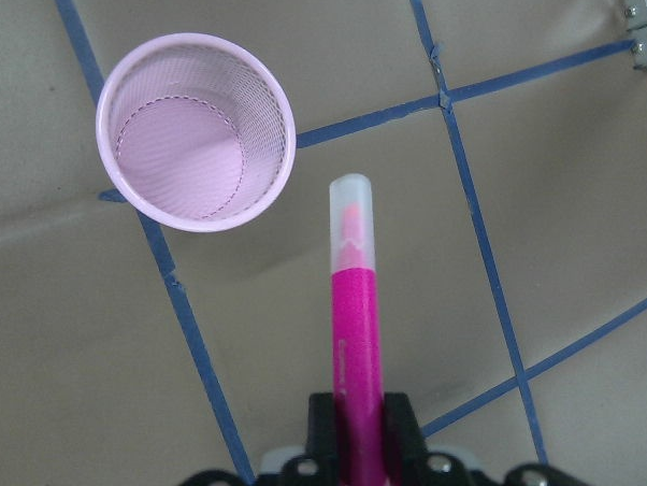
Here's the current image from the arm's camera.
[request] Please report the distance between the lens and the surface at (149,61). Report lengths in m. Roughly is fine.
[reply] 0.23 meters.
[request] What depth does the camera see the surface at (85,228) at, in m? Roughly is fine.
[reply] 0.30 meters.
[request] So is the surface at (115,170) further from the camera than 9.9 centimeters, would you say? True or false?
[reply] True.
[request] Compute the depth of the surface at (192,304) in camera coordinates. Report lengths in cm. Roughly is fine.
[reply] 33 centimeters.
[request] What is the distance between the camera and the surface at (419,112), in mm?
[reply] 383 millimeters.
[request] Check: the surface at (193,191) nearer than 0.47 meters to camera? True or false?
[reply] True.
